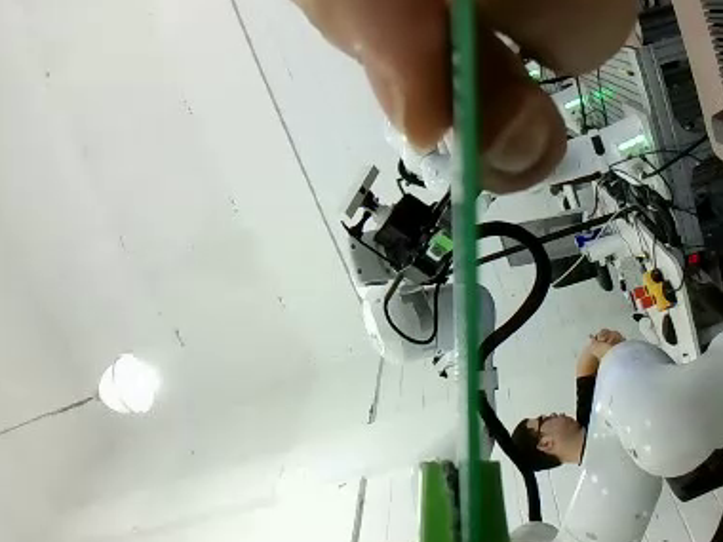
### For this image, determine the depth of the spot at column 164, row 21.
457.8 cm

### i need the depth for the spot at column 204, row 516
451.7 cm

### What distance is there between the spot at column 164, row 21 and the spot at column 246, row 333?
257.5 cm

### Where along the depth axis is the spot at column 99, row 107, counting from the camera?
483.7 cm

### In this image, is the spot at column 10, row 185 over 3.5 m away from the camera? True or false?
True

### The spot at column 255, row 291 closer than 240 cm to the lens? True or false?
False

